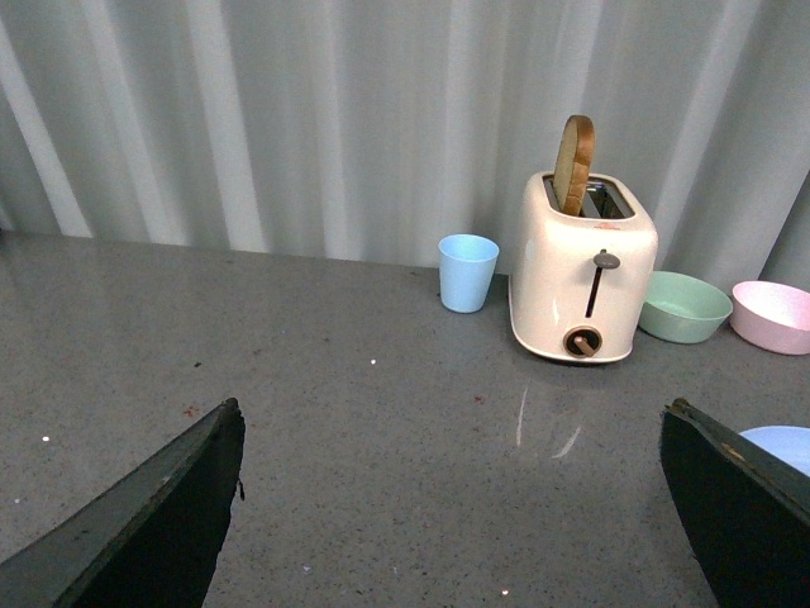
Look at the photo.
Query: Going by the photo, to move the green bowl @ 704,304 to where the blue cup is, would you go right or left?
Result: Left
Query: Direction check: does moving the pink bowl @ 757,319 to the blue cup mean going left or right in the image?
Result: Left
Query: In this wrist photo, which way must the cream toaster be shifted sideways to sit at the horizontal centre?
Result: Left
